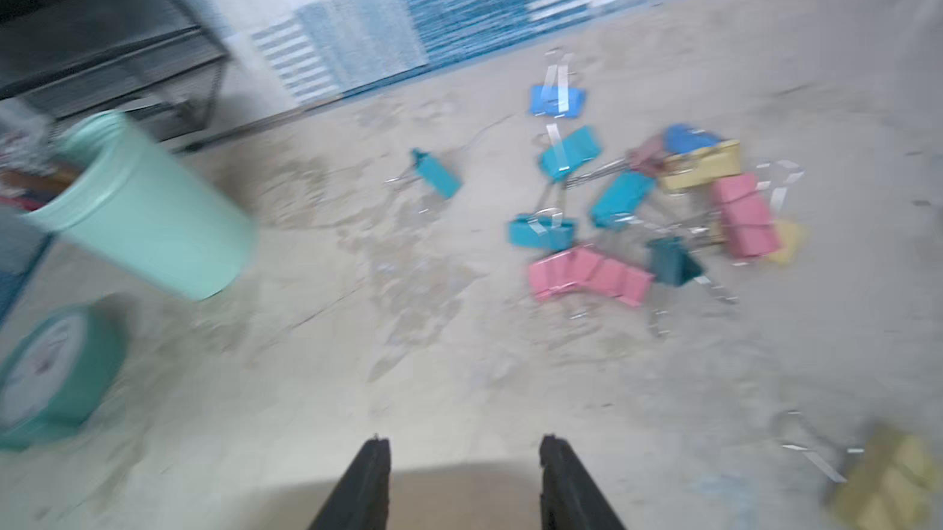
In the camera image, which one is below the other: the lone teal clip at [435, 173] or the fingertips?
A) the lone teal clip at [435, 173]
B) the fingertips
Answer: B)
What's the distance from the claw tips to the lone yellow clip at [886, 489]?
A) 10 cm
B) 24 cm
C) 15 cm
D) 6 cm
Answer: B)
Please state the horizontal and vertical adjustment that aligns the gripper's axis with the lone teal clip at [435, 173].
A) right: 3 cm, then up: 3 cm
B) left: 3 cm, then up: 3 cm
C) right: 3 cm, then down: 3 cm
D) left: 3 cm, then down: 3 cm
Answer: D)
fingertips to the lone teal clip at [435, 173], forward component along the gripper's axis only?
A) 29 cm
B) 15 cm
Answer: A)
